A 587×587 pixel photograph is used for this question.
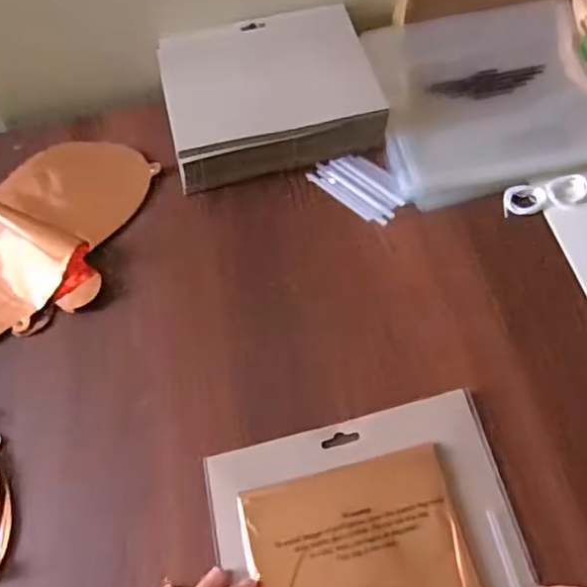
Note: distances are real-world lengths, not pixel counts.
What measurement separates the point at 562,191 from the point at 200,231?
327 mm

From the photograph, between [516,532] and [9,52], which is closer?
[516,532]

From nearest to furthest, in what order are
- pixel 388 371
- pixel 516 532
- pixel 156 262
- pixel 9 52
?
pixel 516 532 → pixel 388 371 → pixel 156 262 → pixel 9 52

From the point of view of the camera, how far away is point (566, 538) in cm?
37.3

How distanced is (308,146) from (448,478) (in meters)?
0.324

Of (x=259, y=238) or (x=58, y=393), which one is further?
(x=259, y=238)

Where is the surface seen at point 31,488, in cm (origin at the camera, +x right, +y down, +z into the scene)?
(-18.5, 13.8, 43.3)

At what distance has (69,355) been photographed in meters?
0.485

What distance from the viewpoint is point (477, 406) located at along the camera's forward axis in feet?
1.371

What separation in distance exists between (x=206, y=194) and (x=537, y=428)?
0.350 meters

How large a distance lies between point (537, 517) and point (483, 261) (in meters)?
0.208

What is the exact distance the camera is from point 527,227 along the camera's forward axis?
1.641 feet

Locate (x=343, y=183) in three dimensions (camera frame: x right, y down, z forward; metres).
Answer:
(0.047, -0.102, 0.540)

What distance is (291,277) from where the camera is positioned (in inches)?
19.86

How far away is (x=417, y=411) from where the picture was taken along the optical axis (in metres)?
0.421

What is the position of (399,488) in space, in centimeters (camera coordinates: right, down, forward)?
(7.2, 13.2, 39.3)

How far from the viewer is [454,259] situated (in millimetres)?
496

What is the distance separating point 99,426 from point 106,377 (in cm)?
4.0

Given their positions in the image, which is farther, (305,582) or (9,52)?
(9,52)

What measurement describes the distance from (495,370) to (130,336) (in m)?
0.292

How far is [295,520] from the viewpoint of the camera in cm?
39.4

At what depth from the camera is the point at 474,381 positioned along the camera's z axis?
0.439 meters

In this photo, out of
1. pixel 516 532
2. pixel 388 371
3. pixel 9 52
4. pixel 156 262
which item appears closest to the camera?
pixel 516 532
